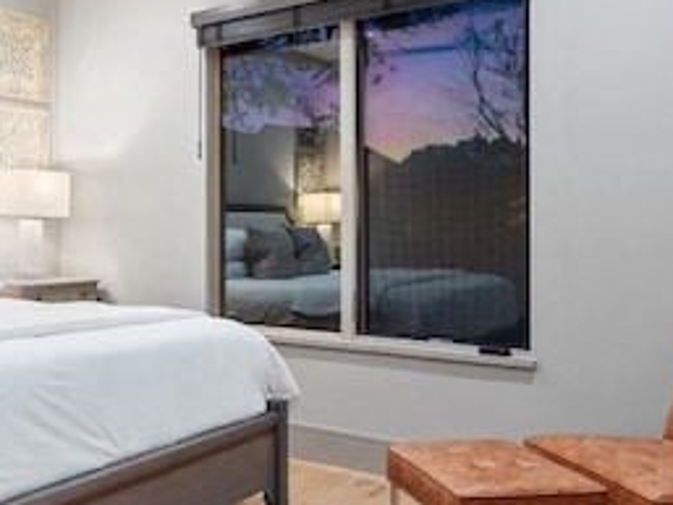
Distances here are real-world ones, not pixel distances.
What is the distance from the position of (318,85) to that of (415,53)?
0.54m

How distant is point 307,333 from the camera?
4.14m

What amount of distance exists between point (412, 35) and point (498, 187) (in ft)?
2.82

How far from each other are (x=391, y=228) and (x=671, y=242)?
3.97ft

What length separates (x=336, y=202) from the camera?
416 centimetres

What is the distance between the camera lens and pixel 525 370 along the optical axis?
11.8ft

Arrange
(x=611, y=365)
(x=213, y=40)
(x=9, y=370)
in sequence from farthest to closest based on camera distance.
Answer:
(x=213, y=40)
(x=611, y=365)
(x=9, y=370)

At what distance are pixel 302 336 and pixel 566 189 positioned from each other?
1.43 metres

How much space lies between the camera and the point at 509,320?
12.3 feet

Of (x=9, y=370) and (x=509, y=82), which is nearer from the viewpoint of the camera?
(x=9, y=370)

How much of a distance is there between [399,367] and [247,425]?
109cm

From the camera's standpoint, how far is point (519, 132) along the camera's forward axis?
3.70 m

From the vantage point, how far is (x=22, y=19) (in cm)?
455

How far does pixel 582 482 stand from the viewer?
250cm

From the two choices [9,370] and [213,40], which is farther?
[213,40]

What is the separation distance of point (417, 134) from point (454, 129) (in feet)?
0.59

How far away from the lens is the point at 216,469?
2807 millimetres

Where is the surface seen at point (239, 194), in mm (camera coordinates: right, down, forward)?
(-566, -329, 4461)

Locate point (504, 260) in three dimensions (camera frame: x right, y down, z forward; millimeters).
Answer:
(705, 31, 3748)

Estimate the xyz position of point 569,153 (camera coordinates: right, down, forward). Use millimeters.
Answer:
(914, -413, 3508)

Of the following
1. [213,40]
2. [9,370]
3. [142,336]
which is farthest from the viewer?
[213,40]

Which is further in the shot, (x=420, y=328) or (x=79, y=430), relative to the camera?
(x=420, y=328)

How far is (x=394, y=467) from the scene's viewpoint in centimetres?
274
